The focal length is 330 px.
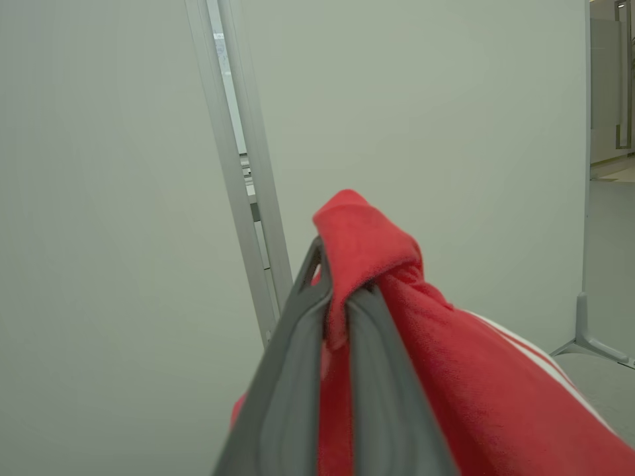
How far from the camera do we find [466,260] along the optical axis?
0.793m

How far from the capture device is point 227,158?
21.12 inches

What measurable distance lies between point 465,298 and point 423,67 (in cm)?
55.5

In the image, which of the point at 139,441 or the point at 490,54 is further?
the point at 490,54

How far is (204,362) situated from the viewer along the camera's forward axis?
1.916 ft

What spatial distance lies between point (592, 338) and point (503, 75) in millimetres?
891

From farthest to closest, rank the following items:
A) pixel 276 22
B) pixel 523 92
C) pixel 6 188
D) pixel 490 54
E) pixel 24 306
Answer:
1. pixel 523 92
2. pixel 490 54
3. pixel 276 22
4. pixel 24 306
5. pixel 6 188

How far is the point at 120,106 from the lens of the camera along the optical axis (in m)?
0.465

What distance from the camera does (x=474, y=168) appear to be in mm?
752

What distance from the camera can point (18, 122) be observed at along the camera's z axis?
1.383 ft

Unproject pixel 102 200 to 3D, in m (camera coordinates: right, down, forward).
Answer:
(-0.320, -0.056, 0.479)

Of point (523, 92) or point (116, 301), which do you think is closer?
point (116, 301)

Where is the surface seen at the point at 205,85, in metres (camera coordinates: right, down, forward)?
(-0.177, -0.241, 0.502)

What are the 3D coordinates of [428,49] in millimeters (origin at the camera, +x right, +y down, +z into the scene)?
(229, -391, 646)

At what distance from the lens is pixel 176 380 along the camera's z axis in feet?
1.869

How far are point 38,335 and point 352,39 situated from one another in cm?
71.0

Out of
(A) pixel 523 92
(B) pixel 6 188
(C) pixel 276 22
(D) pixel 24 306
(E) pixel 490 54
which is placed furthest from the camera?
(A) pixel 523 92

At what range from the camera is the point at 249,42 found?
1.683ft

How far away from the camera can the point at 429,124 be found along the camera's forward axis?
2.230 feet

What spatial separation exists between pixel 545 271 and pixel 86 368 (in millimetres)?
1123

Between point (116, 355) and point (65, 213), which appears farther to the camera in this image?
point (116, 355)

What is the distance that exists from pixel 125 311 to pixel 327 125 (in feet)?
1.533

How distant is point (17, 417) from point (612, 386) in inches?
37.50
